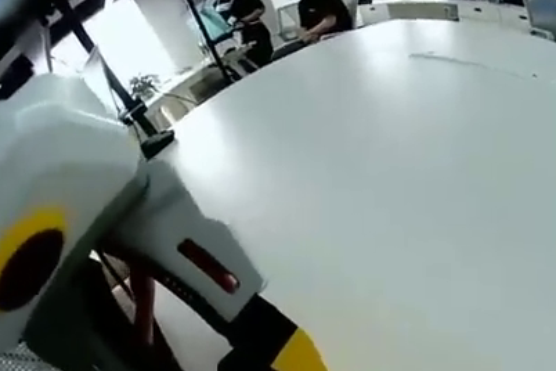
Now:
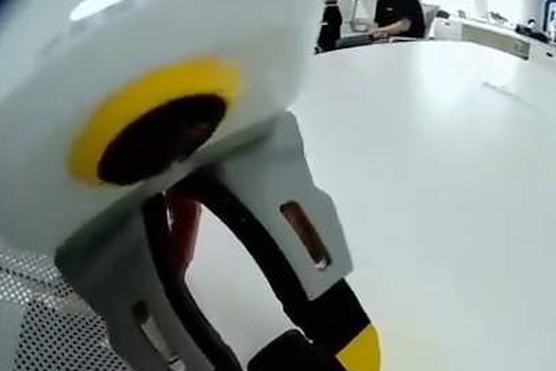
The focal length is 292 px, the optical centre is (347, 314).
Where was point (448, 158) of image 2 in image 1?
[385, 136]
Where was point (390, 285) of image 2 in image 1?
[345, 276]
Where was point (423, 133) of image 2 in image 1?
[358, 120]
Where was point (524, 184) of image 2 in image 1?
[467, 139]
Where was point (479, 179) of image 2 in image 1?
[418, 147]
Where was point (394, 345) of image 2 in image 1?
[359, 332]
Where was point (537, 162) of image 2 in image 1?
[477, 114]
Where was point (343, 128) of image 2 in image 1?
[281, 138]
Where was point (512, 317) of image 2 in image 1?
[476, 274]
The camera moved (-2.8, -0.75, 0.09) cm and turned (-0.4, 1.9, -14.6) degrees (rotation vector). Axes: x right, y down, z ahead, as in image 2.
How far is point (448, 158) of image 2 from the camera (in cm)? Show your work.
In image 1: (385, 136)
Lens distortion: too large to triangulate
Estimated depth ≈ 24.5 cm
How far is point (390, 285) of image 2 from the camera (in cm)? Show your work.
In image 1: (345, 276)
Lens distortion: small
Without the rotation = (345, 276) rotated by (0.4, -1.9, 14.6) degrees = (345, 273)
Parallax in x = 345 - 390 = -45 px
Pixels from centre = 345 - 347 = -2 px
Depth = (focal length · move right - pixels from centre · move ahead) / parallax = (292 · (-2.8) - (-2) · 0.09) / (-45) = (-817.6 - (-0.18)) / (-45) = -817.42 / (-45) = 18.2 cm
